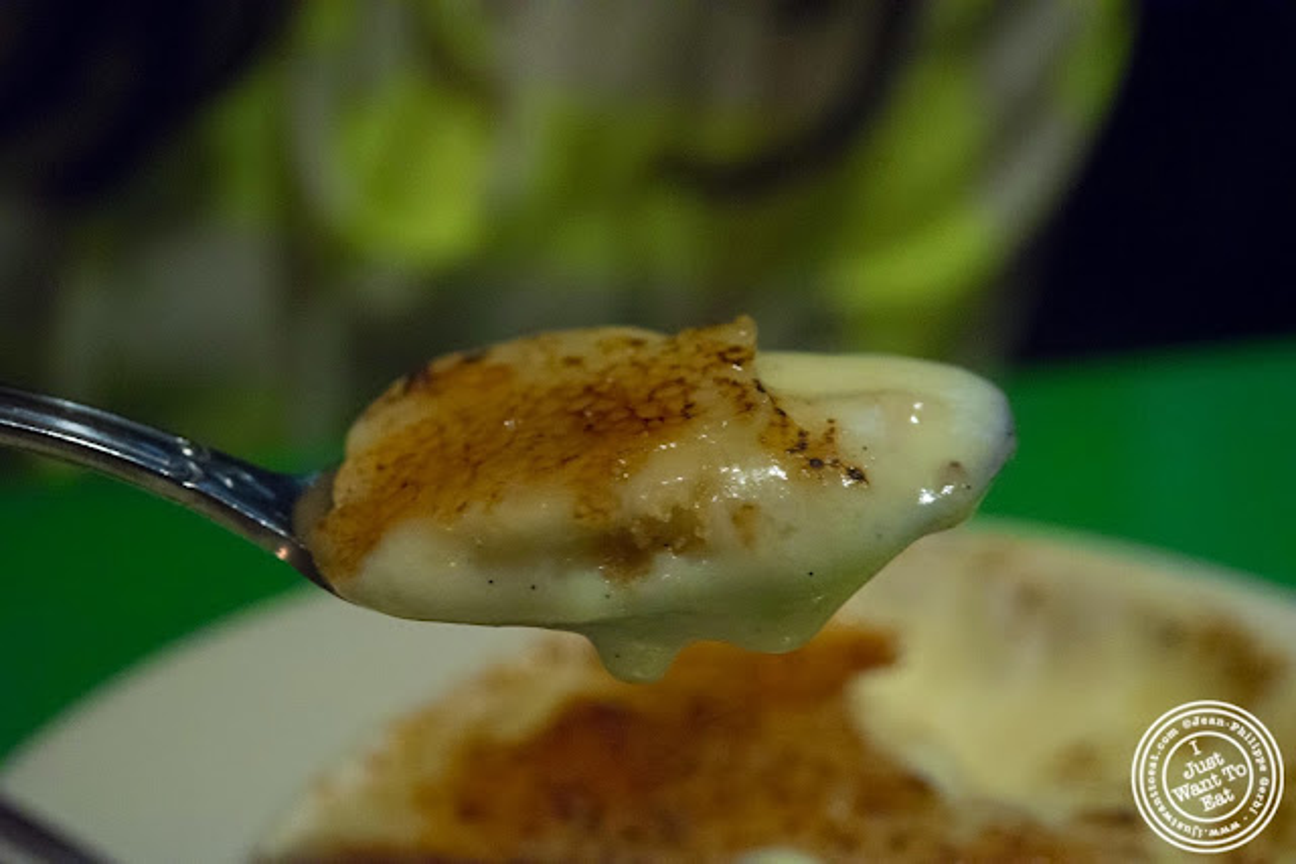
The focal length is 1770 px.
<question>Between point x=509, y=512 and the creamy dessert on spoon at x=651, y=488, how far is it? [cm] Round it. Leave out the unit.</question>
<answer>1</answer>
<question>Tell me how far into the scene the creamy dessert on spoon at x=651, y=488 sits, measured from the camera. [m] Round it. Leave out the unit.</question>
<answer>0.12</answer>
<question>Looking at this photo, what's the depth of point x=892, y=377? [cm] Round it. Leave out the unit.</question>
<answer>13</answer>
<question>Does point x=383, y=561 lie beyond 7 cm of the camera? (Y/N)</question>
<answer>Y</answer>
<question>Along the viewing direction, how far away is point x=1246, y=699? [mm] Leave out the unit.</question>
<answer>158</answer>
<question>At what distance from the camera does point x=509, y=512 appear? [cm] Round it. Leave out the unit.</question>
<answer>12</answer>
